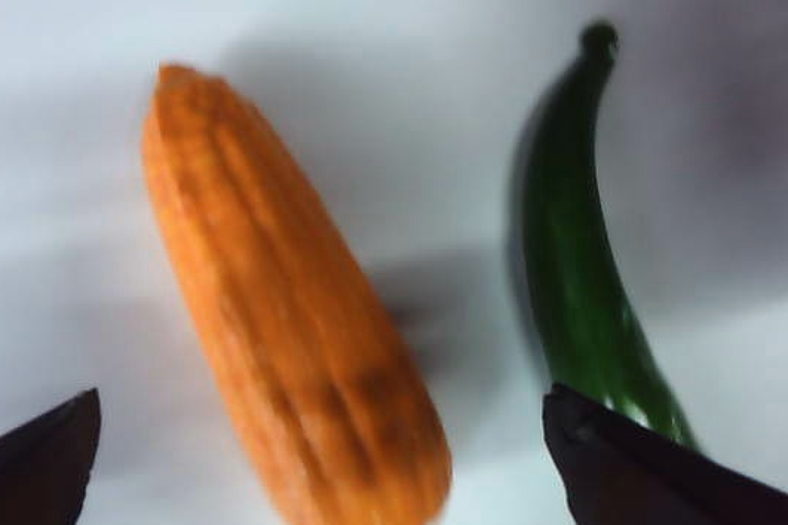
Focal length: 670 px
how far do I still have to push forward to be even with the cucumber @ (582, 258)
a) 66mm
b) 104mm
a
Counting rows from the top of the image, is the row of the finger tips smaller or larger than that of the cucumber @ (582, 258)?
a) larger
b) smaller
a
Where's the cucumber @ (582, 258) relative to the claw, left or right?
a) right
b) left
a
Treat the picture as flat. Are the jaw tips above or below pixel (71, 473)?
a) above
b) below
a
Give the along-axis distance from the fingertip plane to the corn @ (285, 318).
20mm
